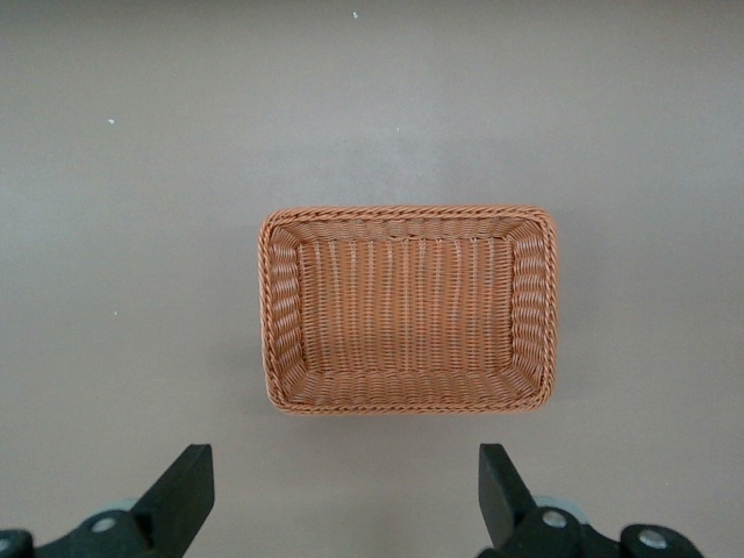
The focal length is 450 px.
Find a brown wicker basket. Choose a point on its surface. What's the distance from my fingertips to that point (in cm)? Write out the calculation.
Where the fingertips would meet: pixel (347, 454), depth: about 16.4 cm
Brown wicker basket: pixel (401, 308), depth: about 58.2 cm
Forward = object depth - fingertip depth = 58.2 - 16.4 = 41.8 cm
Right of the fingertips: about 4.4 cm
Down from the fingertips: about -3.1 cm
Total distance = sqrt(forward^2 + right^2 + down^2) = sqrt(41.8^2 + 4.4^2 + (-3.1)^2) = 42.1 cm
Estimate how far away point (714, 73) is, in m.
0.554
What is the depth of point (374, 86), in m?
0.559
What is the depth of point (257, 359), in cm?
59.4
